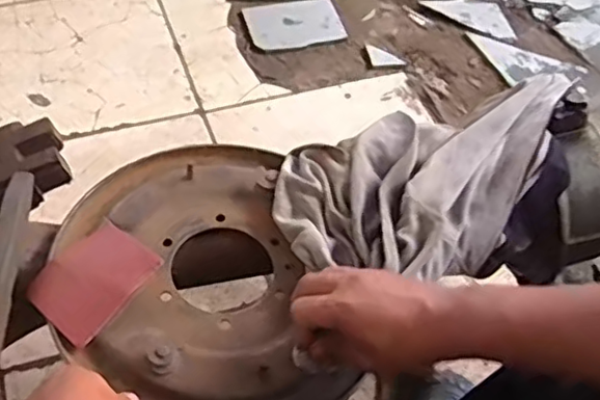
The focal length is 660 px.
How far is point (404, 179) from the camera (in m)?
0.603
